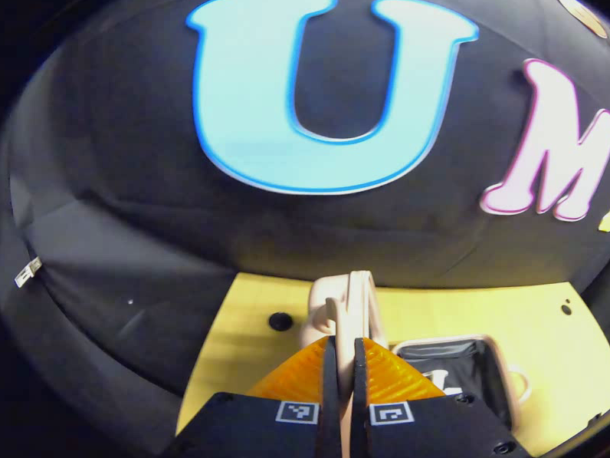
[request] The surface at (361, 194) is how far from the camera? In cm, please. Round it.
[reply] 32 cm
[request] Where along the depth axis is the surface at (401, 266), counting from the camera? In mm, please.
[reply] 438 mm
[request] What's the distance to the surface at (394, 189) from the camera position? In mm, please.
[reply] 307 mm
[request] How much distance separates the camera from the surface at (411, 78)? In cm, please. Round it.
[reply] 20 cm
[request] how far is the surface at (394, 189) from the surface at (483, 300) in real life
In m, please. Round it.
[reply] 0.52 m
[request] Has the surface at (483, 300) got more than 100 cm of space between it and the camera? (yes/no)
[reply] No
